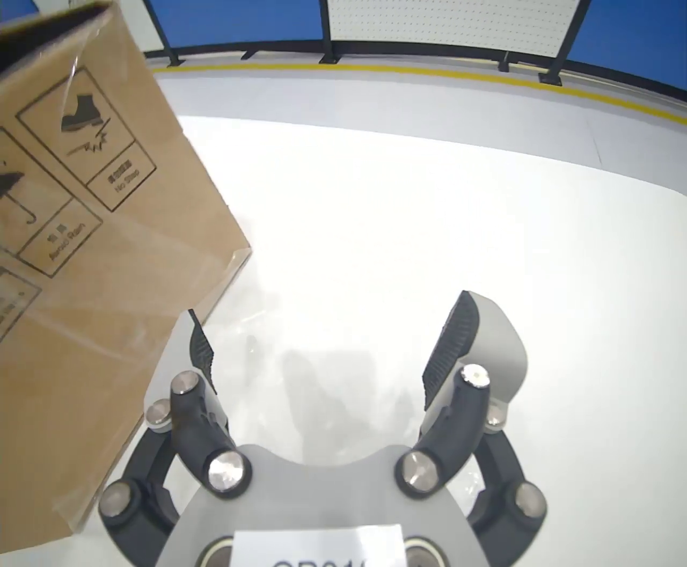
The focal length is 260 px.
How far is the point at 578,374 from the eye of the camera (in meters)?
0.161

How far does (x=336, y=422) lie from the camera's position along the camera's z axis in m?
0.165

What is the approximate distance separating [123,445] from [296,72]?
2.374 metres

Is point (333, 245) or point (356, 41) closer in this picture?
point (333, 245)

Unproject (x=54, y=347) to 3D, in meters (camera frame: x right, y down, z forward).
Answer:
(-0.133, 0.030, 0.115)

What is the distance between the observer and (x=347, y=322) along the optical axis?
19.5 centimetres

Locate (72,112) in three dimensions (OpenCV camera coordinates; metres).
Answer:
(-0.105, -0.068, 0.094)

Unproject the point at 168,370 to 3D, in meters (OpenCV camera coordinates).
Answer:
(-0.056, 0.029, 0.086)

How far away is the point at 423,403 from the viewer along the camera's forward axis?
16.4 cm

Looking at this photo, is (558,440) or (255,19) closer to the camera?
(558,440)

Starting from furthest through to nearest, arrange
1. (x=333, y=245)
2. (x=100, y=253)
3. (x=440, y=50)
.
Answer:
(x=440, y=50)
(x=333, y=245)
(x=100, y=253)

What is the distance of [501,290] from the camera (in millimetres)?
194

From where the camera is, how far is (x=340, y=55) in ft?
6.206

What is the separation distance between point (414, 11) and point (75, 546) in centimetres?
243.1

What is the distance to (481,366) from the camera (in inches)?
2.93

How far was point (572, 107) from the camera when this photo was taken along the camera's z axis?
1340 mm

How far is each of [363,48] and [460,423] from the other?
2.467 m

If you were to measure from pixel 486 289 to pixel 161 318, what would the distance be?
0.229 m

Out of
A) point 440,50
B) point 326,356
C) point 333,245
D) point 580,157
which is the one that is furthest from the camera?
point 440,50

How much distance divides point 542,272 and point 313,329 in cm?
18.4

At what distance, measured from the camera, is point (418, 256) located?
21.6cm

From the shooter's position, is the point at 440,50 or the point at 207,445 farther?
the point at 440,50

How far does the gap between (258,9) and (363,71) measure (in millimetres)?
907
